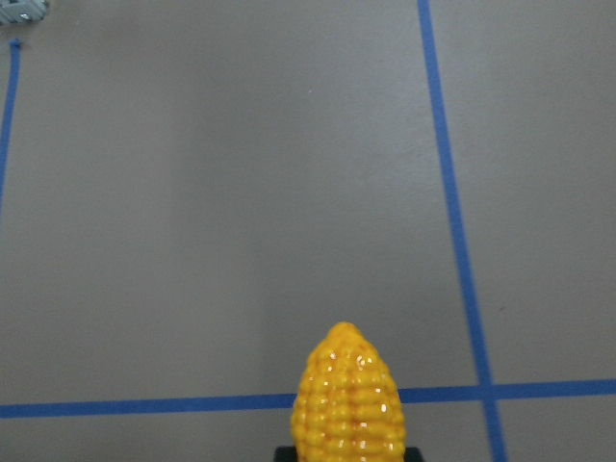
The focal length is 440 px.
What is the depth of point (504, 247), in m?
0.33
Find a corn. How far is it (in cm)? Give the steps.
Pixel: (347, 419)
Opposite edges: (298, 392), (397, 392)
Apparent size = 397 − 298 = 99 px
Actual size ≈ 3.8 cm
Depth = focal length × actual size / apparent size = 440 × 3.8 / 99 = 16.9 cm
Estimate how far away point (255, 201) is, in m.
0.36
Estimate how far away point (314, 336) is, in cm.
32.9
